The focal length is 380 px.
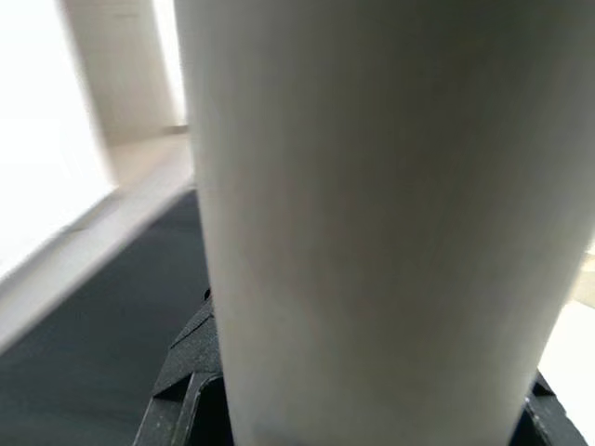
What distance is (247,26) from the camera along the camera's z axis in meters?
0.040

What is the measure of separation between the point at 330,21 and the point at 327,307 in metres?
0.034

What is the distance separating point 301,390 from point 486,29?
2.11 inches

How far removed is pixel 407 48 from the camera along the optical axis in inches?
1.54

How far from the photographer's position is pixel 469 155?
4.1cm

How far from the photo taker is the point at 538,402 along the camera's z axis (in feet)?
0.205

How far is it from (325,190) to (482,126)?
0.060 feet

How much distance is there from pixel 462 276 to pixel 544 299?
0.048 feet

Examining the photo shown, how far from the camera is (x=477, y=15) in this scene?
0.125 feet

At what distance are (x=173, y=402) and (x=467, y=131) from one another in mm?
58

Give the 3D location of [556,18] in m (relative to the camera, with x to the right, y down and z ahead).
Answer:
(0.027, -0.021, 0.039)

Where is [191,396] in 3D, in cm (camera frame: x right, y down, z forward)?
(-1.7, 2.9, 6.0)

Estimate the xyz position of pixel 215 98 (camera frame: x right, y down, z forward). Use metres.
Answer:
(-0.010, -0.014, 0.045)

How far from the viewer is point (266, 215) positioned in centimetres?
4.8

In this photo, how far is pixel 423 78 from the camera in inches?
1.57

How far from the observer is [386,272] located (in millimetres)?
46

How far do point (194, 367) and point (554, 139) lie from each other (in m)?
0.061

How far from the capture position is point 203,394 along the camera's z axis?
0.062m
